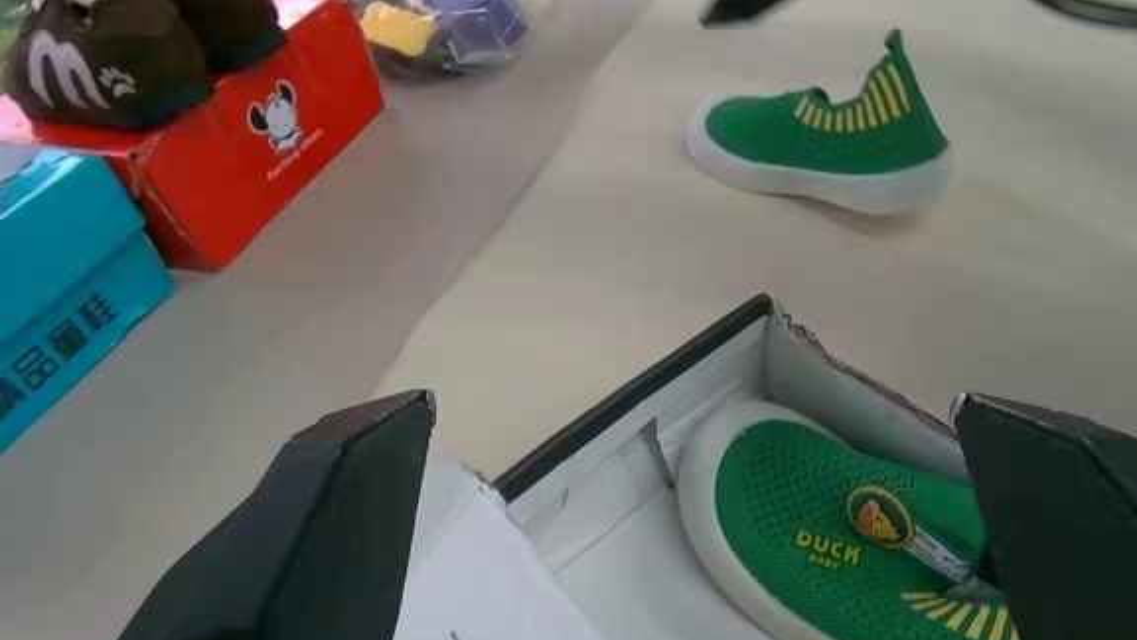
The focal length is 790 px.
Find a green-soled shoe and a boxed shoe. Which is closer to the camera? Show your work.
Green-soled shoe: pixel (871, 151), depth ≈ 37.5 cm
Boxed shoe: pixel (212, 174), depth ≈ 41.9 cm
Comparison: 37.5 < 41.9
Closer to the camera: green-soled shoe
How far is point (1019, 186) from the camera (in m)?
0.398
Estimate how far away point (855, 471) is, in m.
0.250
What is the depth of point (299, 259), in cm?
43.4
